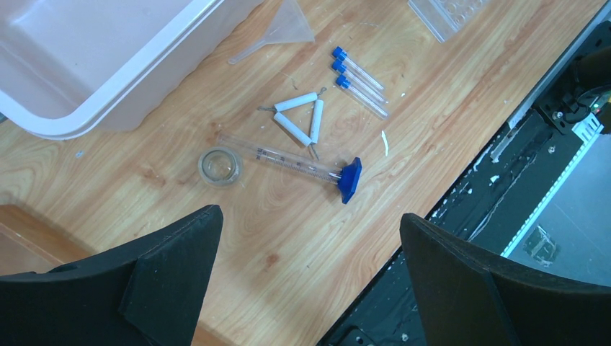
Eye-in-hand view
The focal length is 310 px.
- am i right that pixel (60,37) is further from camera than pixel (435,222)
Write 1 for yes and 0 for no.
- 0
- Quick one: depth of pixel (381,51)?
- 41.7 centimeters.
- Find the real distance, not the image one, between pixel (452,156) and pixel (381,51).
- 17.5 centimeters.
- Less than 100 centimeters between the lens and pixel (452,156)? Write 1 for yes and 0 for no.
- 1
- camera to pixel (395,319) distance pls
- 40.6 centimeters.
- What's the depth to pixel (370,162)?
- 40.9 centimeters.
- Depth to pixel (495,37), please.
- 45.3 centimeters.
